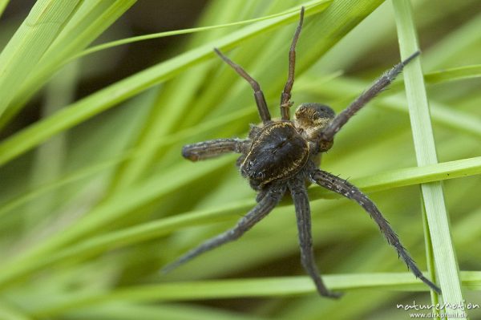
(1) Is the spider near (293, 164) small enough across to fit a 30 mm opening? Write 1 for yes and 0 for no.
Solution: 0
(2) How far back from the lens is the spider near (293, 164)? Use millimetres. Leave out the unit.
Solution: 112
